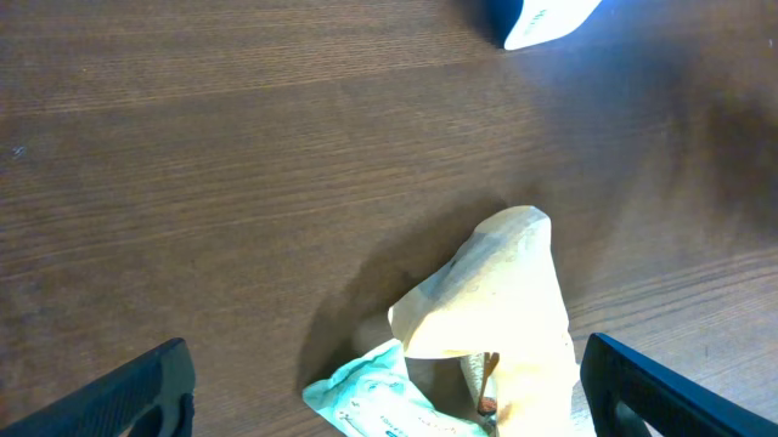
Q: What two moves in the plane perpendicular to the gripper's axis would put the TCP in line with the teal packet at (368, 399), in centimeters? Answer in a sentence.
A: The sideways and vertical offset from the gripper's axis to the teal packet at (368, 399) is 1.3 centimetres to the left and 15.0 centimetres down.
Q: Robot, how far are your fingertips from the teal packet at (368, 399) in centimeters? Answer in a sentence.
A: The Euclidean distance from the gripper fingertips to the teal packet at (368, 399) is 18.7 centimetres.
